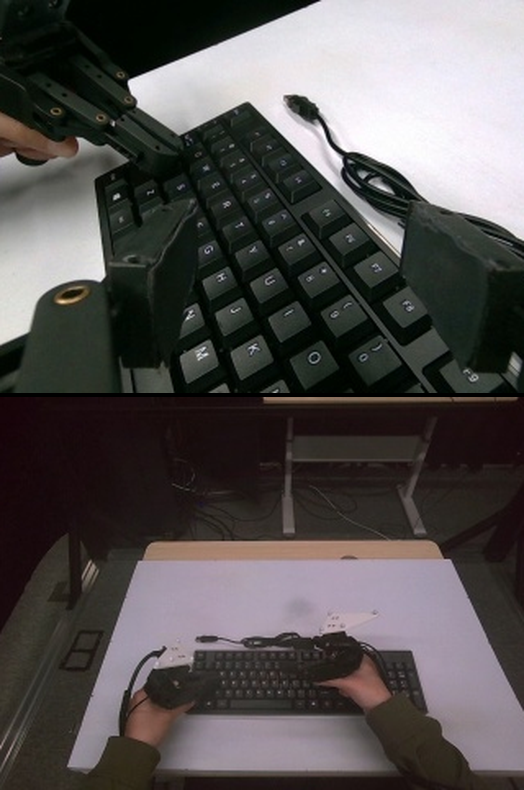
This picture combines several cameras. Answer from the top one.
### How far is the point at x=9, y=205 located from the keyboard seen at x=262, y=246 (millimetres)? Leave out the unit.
236

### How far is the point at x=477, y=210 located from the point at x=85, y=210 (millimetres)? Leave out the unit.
247

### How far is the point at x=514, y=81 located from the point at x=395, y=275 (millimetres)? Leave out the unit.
192

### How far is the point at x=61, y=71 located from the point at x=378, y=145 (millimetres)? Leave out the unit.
209

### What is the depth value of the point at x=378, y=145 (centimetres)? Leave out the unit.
23.1

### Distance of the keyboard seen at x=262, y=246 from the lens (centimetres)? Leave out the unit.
16.9

